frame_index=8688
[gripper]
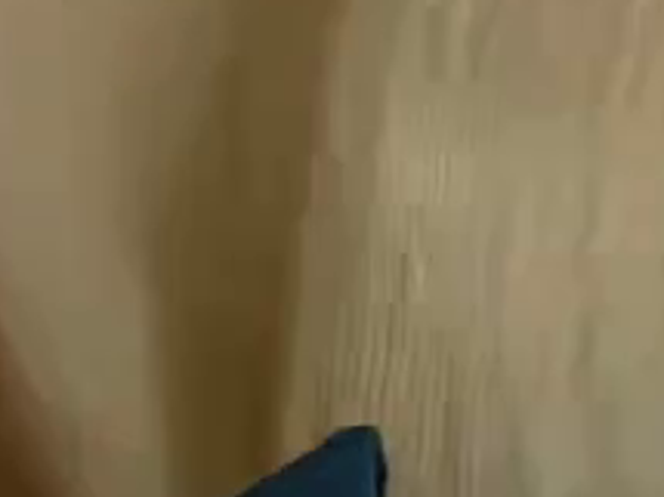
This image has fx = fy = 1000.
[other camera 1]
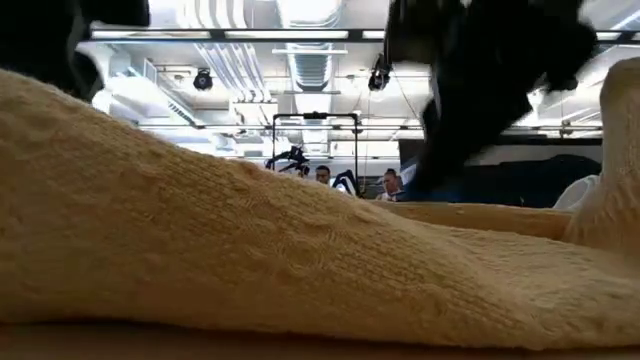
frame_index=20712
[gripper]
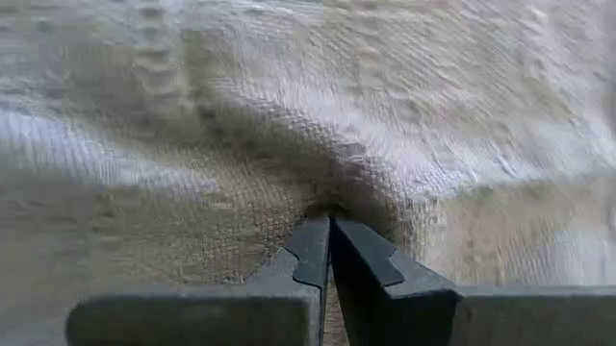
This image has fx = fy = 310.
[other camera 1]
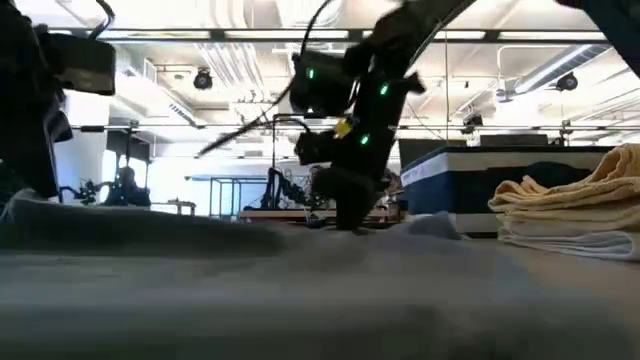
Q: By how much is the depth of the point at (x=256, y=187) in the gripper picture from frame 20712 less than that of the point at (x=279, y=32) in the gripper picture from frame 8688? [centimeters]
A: 7
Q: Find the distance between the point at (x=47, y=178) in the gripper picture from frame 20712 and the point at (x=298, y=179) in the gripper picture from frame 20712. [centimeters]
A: 7
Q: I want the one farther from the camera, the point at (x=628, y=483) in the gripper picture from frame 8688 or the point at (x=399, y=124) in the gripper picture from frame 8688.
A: point at (x=399, y=124) in the gripper picture from frame 8688
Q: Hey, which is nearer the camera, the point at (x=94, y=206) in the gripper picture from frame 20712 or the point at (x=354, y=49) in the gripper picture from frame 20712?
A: point at (x=94, y=206) in the gripper picture from frame 20712
